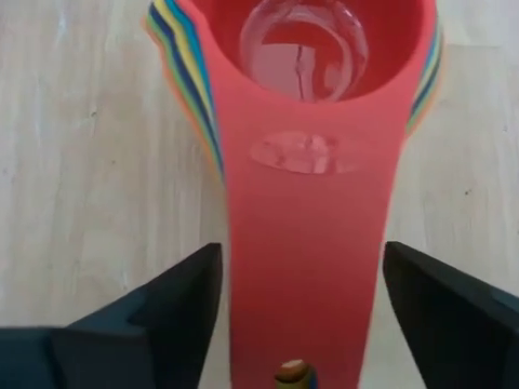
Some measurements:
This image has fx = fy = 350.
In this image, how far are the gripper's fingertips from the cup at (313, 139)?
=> roughly 5 cm
